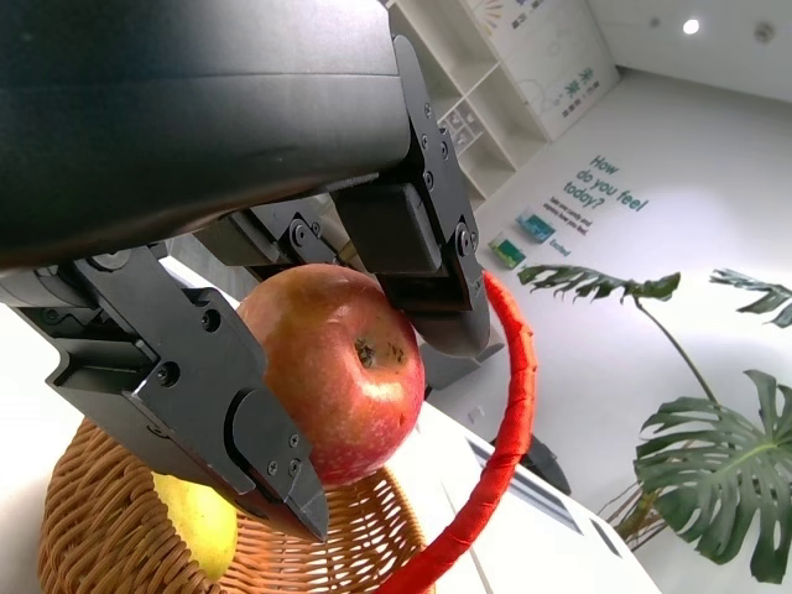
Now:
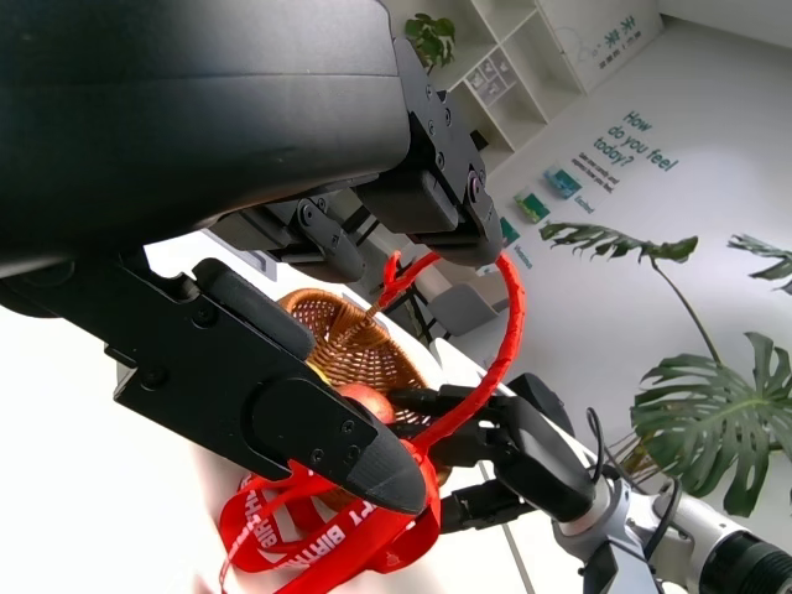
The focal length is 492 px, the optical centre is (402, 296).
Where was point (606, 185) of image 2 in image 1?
[580, 227]
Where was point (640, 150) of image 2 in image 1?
[610, 192]
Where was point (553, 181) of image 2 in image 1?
[527, 226]
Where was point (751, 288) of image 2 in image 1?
[741, 324]
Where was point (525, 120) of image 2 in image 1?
[494, 168]
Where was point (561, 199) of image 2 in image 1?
[536, 244]
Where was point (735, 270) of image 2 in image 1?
[722, 305]
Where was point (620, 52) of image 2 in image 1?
[581, 101]
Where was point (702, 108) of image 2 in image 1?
[665, 150]
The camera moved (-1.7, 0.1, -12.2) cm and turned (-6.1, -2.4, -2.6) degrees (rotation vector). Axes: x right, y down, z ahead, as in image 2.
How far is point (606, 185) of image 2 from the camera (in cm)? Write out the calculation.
Same point in image 1: (580, 227)
Lens distortion: small
Without the rotation = (580, 227) rotated by (6.1, 2.4, 2.6) degrees = (612, 180)
Parallax in x = 612 - 606 = 6 px, too small to triangulate
Estimated depth ≈ 338.1 cm
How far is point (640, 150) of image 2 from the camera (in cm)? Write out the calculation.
Same point in image 1: (610, 192)
Lens distortion: small
Without the rotation = (610, 192) rotated by (6.1, 2.4, 2.6) degrees = (647, 144)
Parallax in x = 647 - 640 = 7 px, too small to triangulate
Estimated depth ≈ 333.1 cm
